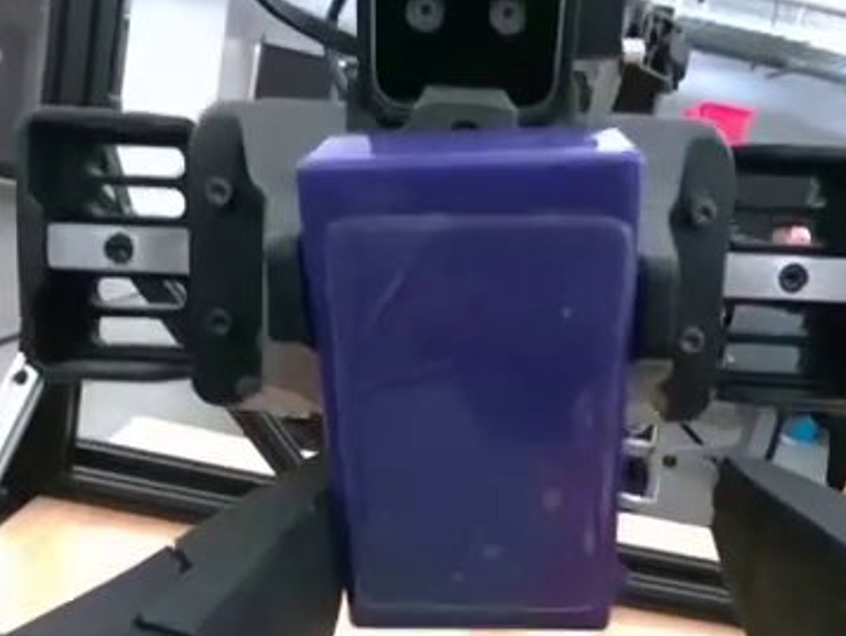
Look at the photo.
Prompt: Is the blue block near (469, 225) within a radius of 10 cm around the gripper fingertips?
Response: yes

